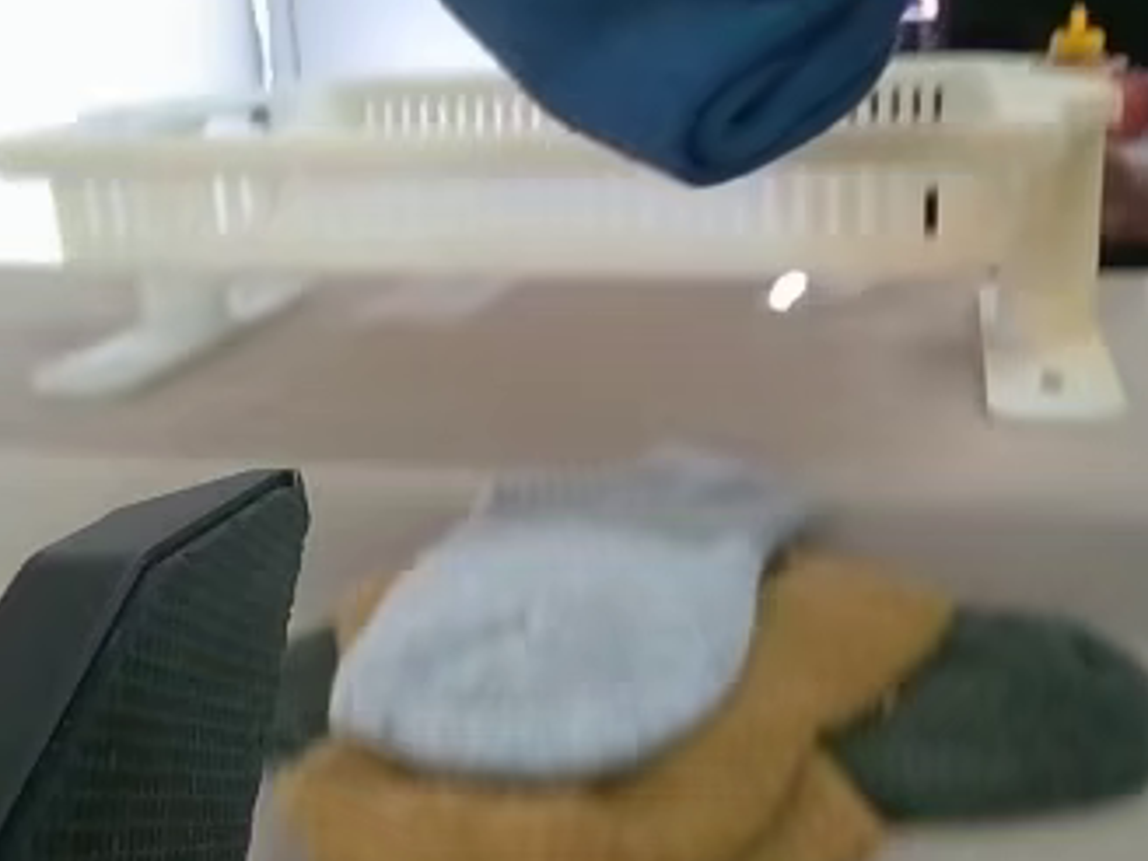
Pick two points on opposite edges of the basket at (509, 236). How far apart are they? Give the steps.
Physical size ≈ 36.6 cm
Edges: (61, 236), (1097, 236)
Apparent size = 1097 − 61 = 1036 px
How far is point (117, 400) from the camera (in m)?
0.545
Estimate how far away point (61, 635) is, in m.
0.069
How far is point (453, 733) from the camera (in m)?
0.237
